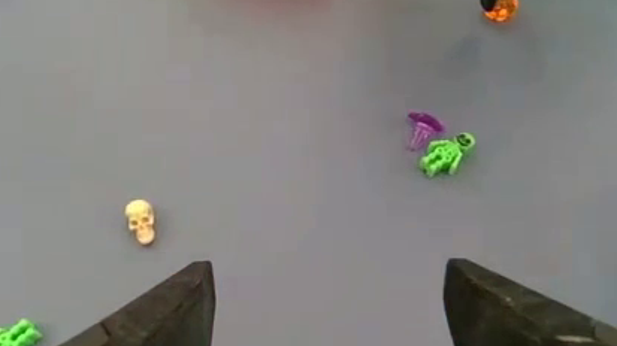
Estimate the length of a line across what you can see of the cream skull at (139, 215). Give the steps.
Physical span ≈ 2.4 cm
Endpoints: (135, 199), (147, 243)
Apparent span = √((147 - 135)² + (243 - 199)²) = 46 px
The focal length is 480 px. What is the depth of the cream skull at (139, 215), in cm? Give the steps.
Depth = focal length · physical span / apparent span = 480 · 2.4 / 46 = 25.0 cm
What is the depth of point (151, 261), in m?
0.259
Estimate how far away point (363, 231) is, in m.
0.265
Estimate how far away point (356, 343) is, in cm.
23.8
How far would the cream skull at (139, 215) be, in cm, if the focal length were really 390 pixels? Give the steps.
Depth = focal length · physical span / apparent span = 390 · 2.4 / 46 = 20.3 cm
